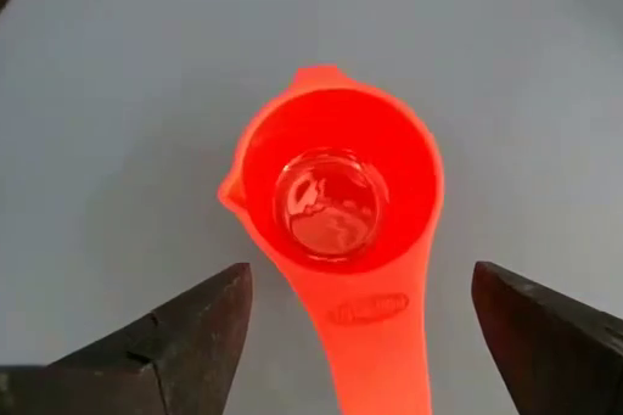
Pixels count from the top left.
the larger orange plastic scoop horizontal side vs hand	Left
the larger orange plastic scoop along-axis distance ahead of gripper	0.080 m
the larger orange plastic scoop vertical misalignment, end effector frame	0.004 m up
